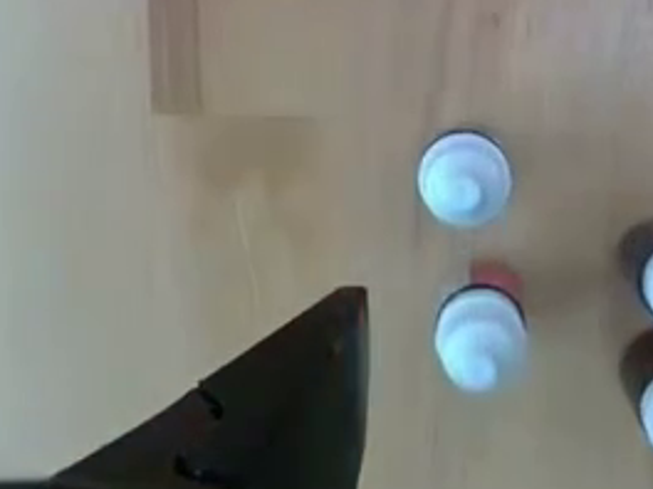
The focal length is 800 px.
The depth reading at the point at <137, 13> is 7.3 inches.
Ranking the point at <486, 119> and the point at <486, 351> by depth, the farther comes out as the point at <486, 119>.
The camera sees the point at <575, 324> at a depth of 7.2 inches.
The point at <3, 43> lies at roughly 7.6 inches from the camera.
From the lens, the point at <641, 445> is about 7.3 inches away.
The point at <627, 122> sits 6.7 inches from the camera.
